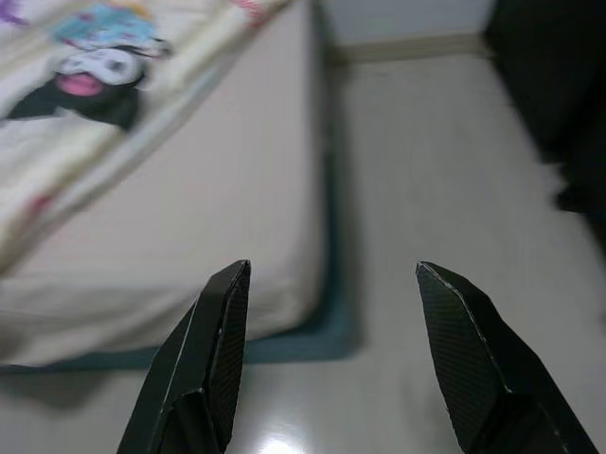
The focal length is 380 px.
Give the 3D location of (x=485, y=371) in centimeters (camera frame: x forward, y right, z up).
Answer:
(7.5, 3.4, -2.7)

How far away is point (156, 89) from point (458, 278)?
1.672 ft

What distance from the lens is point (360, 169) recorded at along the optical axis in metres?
0.95

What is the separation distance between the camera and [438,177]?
3.005 ft

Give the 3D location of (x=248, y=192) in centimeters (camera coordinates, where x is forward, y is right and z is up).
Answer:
(43.6, -6.4, 3.9)

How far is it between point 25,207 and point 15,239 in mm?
34

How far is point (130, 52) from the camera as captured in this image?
0.54 m

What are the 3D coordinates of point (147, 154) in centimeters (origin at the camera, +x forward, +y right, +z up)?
(47.3, -19.3, 8.9)

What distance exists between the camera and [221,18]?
0.60 m

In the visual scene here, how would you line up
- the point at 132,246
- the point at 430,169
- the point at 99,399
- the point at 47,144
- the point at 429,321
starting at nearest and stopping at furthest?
1. the point at 429,321
2. the point at 132,246
3. the point at 47,144
4. the point at 99,399
5. the point at 430,169

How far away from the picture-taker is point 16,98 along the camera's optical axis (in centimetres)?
47.7

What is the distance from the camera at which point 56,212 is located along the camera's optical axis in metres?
0.42

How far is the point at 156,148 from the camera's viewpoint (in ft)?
1.57

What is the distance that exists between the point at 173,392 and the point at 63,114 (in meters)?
0.51

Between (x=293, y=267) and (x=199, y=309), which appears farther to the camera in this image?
(x=293, y=267)

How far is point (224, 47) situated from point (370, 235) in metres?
0.47

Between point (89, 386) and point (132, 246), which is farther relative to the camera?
point (89, 386)

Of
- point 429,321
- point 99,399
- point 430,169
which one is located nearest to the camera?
point 429,321

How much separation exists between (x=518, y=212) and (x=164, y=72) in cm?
76.1

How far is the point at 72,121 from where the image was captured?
1.526ft

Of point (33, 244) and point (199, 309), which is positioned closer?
point (199, 309)

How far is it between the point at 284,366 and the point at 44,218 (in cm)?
48.8

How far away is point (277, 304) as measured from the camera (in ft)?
1.35
